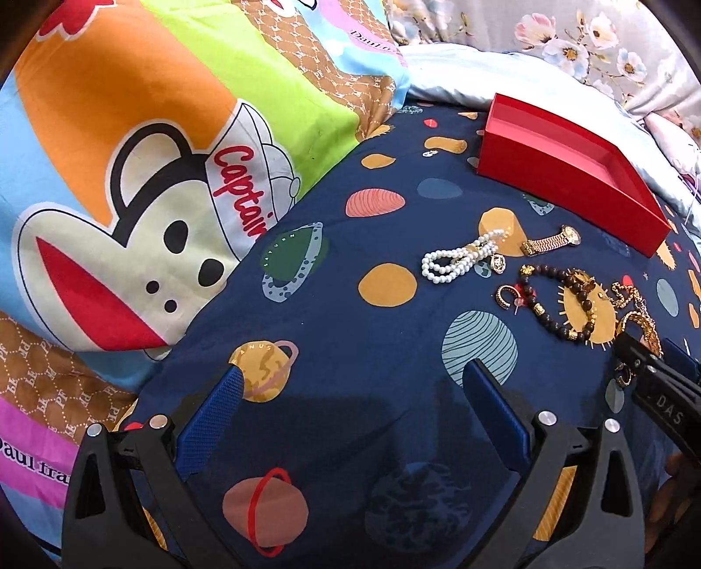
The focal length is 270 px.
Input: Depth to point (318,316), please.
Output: The camera is 15.4 centimetres from point (318,316).
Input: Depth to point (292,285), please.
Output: The camera is 16.9 centimetres from point (292,285).
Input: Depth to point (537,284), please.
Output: The camera is 15.7 centimetres from point (537,284).
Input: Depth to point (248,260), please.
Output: The camera is 18.7 centimetres from point (248,260).
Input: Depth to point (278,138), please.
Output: The camera is 18.2 centimetres from point (278,138).
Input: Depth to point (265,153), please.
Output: The camera is 17.6 centimetres from point (265,153).
